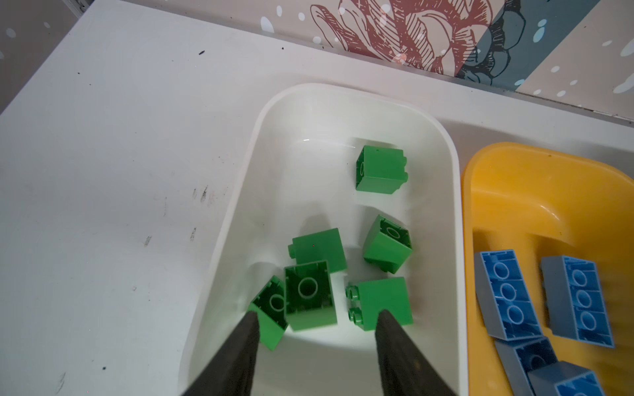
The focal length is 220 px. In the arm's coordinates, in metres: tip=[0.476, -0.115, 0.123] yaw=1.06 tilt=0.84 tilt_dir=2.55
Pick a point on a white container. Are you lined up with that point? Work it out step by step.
White container: at (296, 195)
Going straight down, the gripper lands at: (306, 309)
Error right in the image ~ -0.008 m
Error up in the image ~ 0.093 m
Image right, in the arm's axes = (cos(yaw), sin(yaw)) = (cos(1.06), sin(1.06)) = (0.489, 0.872)
Image up, in the arm's axes = (-sin(yaw), cos(yaw)) = (-0.872, 0.489)
Move = error right * image right + error up * image up = -0.008 * (0.489, 0.872) + 0.093 * (-0.872, 0.489) = (-0.085, 0.039) m
Target = tip + move = (0.476, -0.115) + (-0.085, 0.039) = (0.391, -0.076) m
Distance to move = sqrt((-0.085)**2 + 0.039**2) = 0.094 m
Lined up (within 0.02 m)? 0.094 >= 0.02, so no
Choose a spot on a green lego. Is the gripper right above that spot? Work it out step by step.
Green lego: at (381, 175)
Going straight down, the gripper lands at: (306, 309)
Error right in the image ~ 0.070 m
Error up in the image ~ 0.101 m
Image right, in the arm's axes = (cos(yaw), sin(yaw)) = (cos(1.06), sin(1.06)) = (0.489, 0.872)
Image up, in the arm's axes = (-sin(yaw), cos(yaw)) = (-0.872, 0.489)
Move = error right * image right + error up * image up = 0.070 * (0.489, 0.872) + 0.101 * (-0.872, 0.489) = (-0.054, 0.110) m
Target = tip + move = (0.476, -0.115) + (-0.054, 0.110) = (0.422, -0.005) m
Distance to move = sqrt((-0.054)**2 + 0.110**2) = 0.123 m
Lined up (within 0.02 m)? 0.123 >= 0.02, so no
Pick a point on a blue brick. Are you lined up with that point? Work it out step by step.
Blue brick: at (507, 308)
Going straight down, the gripper lands at: (306, 309)
Error right in the image ~ 0.167 m
Error up in the image ~ -0.005 m
Image right, in the arm's axes = (cos(yaw), sin(yaw)) = (cos(1.06), sin(1.06)) = (0.489, 0.872)
Image up, in the arm's axes = (-sin(yaw), cos(yaw)) = (-0.872, 0.489)
Move = error right * image right + error up * image up = 0.167 * (0.489, 0.872) + (-0.005) * (-0.872, 0.489) = (0.086, 0.143) m
Target = tip + move = (0.476, -0.115) + (0.086, 0.143) = (0.562, 0.028) m
Distance to move = sqrt(0.086**2 + 0.143**2) = 0.167 m
Lined up (within 0.02 m)? 0.167 >= 0.02, so no
